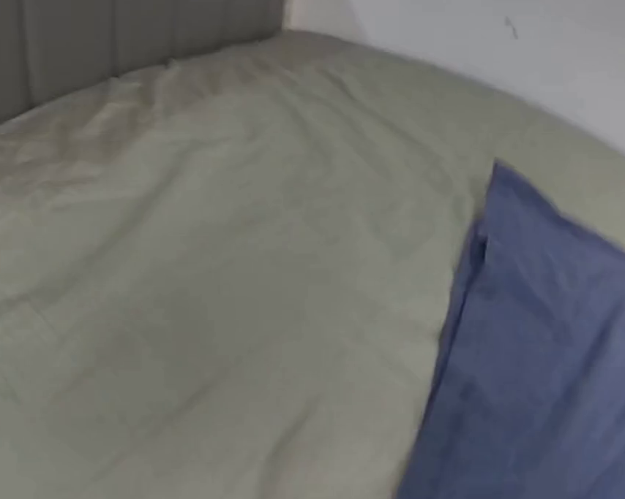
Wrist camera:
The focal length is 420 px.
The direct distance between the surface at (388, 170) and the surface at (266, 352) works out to 27cm.
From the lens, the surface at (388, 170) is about 44cm away.
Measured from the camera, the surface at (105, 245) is 28cm away.
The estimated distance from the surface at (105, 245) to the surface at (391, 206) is 25cm.
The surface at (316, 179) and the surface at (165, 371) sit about 24cm from each other.
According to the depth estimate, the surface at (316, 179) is 40cm from the camera.
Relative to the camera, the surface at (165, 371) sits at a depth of 21cm.
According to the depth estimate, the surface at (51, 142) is 40cm from the camera.
